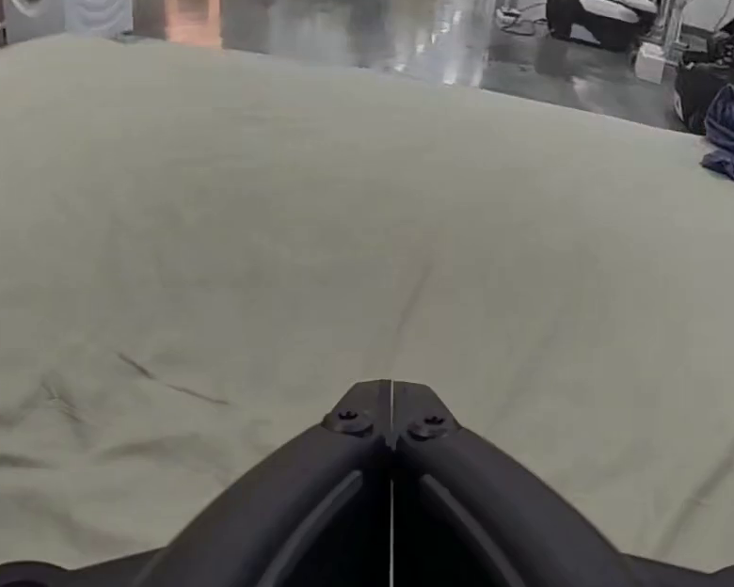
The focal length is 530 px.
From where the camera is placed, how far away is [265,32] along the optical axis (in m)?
3.14

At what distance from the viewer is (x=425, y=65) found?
9.067 feet

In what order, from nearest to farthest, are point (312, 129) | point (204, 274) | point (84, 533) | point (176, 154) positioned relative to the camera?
point (84, 533)
point (204, 274)
point (176, 154)
point (312, 129)

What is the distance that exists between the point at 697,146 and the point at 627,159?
22.1 cm

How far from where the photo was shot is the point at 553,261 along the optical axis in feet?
1.64

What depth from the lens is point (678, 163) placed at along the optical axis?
2.370 ft

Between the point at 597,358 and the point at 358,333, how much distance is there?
189 millimetres

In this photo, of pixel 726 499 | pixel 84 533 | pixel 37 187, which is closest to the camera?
pixel 84 533

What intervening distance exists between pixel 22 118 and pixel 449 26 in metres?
3.48

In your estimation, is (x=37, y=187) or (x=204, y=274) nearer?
(x=204, y=274)

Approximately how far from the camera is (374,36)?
10.493ft

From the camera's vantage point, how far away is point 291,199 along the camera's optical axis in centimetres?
55.9

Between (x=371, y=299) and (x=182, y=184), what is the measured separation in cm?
26.9

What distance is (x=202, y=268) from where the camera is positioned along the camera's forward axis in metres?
0.46

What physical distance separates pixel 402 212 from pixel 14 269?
387mm

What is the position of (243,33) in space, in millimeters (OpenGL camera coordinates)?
(-823, 1639, -3098)

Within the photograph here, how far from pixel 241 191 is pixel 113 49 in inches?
28.59

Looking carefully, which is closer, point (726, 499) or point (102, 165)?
point (726, 499)

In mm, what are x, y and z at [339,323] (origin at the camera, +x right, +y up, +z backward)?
(-22, -24, -421)

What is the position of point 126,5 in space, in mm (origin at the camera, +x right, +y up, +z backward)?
(-1458, 1618, -2626)

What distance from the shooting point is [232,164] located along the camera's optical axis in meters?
0.61

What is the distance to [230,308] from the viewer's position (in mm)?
422

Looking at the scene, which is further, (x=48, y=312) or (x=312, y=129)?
(x=312, y=129)
